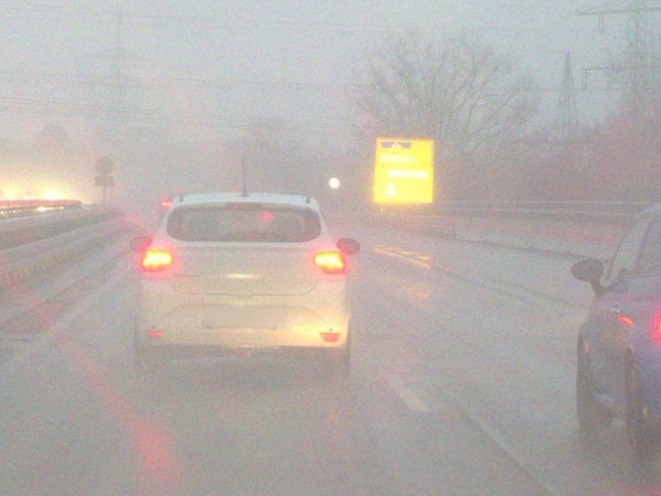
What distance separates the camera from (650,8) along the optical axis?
15.4 m

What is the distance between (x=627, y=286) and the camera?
612 inches

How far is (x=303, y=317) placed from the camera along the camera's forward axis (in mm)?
22075

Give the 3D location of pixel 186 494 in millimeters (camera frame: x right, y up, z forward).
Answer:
(-1077, -1841, 22106)

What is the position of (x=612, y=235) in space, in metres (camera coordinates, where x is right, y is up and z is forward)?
(1.47, 0.06, 15.42)

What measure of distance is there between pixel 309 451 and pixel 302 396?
416 mm

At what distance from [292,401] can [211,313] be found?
2.91 feet

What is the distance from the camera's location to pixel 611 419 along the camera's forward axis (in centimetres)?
1543

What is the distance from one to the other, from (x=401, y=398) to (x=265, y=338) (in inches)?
43.6

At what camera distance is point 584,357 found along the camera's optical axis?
51.0 ft

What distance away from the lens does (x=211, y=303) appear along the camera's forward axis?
22091 millimetres

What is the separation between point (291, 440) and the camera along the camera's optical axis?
21.9 m

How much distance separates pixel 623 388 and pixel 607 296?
0.49 m

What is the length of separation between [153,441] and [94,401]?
53cm

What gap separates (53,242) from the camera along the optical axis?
2170cm

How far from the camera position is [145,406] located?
2203cm

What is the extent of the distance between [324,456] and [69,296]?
226 centimetres

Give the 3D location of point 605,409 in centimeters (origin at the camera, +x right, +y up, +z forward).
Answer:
(144, -84, 1547)
